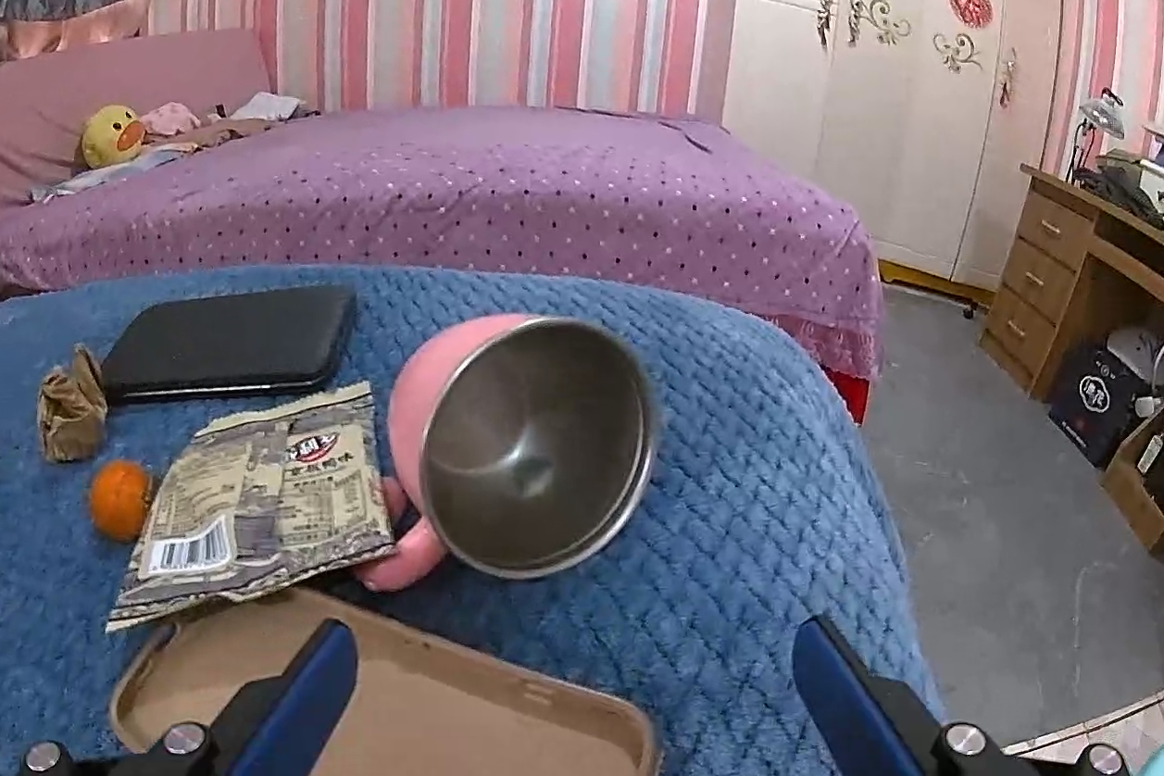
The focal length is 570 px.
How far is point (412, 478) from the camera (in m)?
0.152
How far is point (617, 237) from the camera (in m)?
0.814
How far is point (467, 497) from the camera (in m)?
0.190
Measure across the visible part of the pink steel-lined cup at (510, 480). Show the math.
True size: about 7.5 cm
Endpoints: (492, 575), (543, 316)
Size in pixels = sqrt((543 - 492)^2 + (575 - 316)^2) = 264 px
